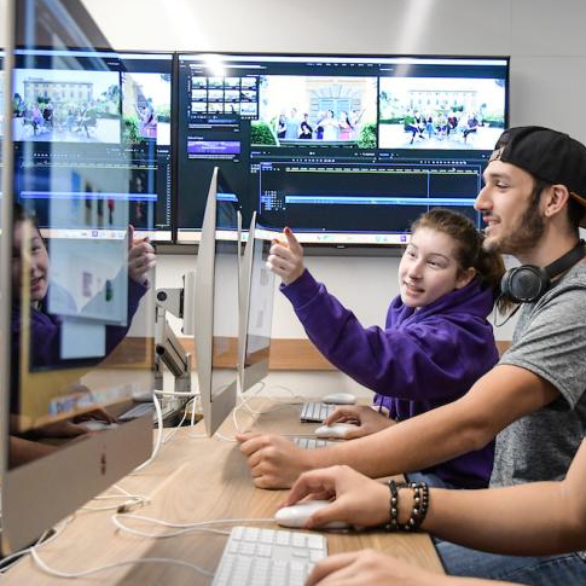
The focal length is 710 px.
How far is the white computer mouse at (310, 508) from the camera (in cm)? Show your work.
Opposite edges: (276, 522), (344, 523)
Physical size ≈ 9.2 cm
Apparent size = √((344 - 276)² + (523 - 522)²) = 68 px
Distance from the camera = focal length × physical size / apparent size = 710 × 9.2 / 68 = 96.1 cm
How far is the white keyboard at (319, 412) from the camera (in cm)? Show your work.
Opposite edges: (300, 411), (334, 411)
Physical size ≈ 9.9 cm
Apparent size = 334 - 300 = 34 px
Distance from the camera = focal length × physical size / apparent size = 710 × 9.9 / 34 = 206.7 cm
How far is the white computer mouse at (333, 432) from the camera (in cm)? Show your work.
Opposite edges: (315, 430), (355, 428)
Physical size ≈ 9.7 cm
Apparent size = √((355 - 315)² + (430 - 428)²) = 40 px
Distance from the camera = focal length × physical size / apparent size = 710 × 9.7 / 40 = 172.2 cm
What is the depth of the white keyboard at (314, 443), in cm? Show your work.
Opposite edges: (292, 441), (332, 443)
Physical size ≈ 8.7 cm
Apparent size = √((332 - 292)² + (443 - 441)²) = 40 px
Distance from the camera = focal length × physical size / apparent size = 710 × 8.7 / 40 = 154.4 cm
